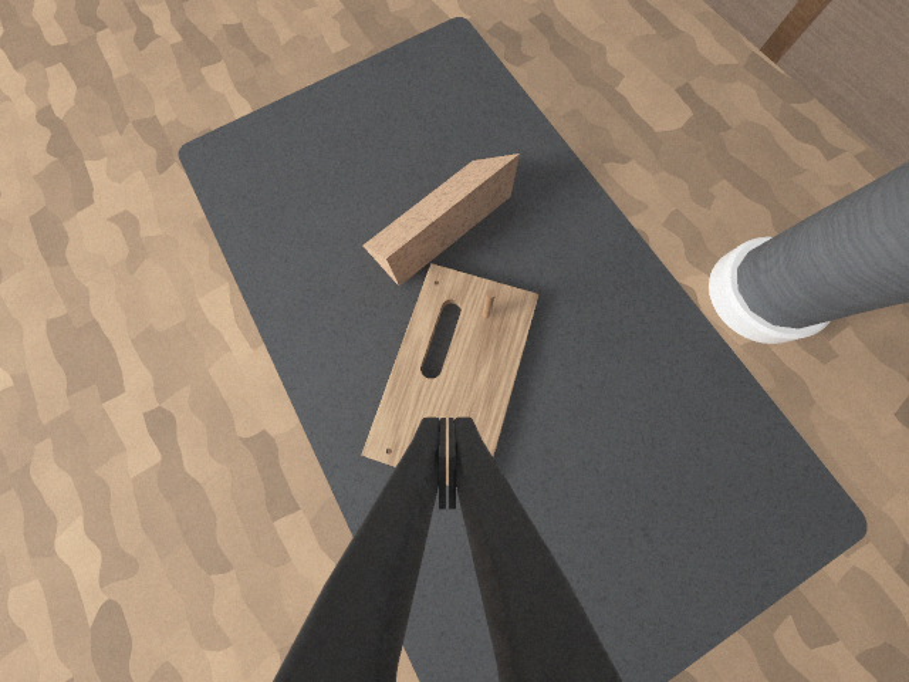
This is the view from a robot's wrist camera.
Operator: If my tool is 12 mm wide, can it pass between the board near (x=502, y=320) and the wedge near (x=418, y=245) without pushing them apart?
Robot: No
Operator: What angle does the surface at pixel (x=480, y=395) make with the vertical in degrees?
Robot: 90
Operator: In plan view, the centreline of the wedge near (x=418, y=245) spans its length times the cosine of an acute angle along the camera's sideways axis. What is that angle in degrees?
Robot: 41
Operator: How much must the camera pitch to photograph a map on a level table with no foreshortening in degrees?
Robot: 13
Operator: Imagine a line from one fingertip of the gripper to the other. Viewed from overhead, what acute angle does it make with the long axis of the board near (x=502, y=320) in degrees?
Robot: 72
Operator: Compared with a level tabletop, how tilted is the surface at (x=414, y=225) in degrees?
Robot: 44
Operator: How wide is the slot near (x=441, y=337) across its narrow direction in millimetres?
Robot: 18
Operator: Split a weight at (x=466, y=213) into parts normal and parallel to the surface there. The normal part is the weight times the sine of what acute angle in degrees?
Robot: 0
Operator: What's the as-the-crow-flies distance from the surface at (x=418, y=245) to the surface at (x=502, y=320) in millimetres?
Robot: 92
